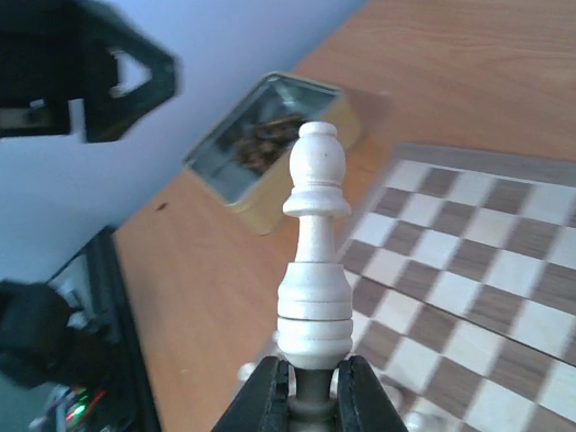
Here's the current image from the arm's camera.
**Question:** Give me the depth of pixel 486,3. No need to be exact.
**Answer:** 52cm

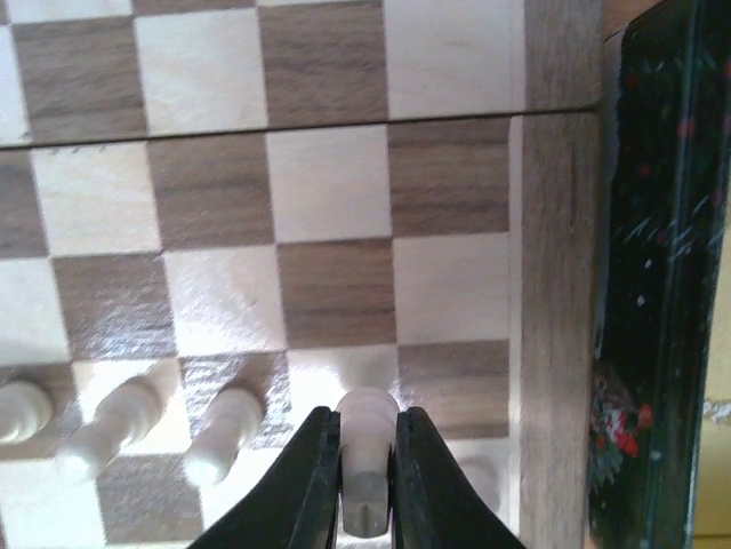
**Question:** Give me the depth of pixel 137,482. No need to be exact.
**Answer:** 13cm

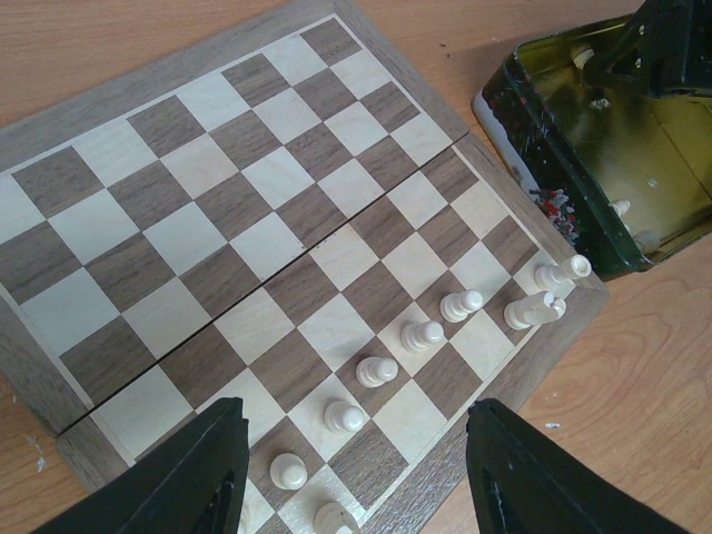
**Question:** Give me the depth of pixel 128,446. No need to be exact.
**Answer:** 19cm

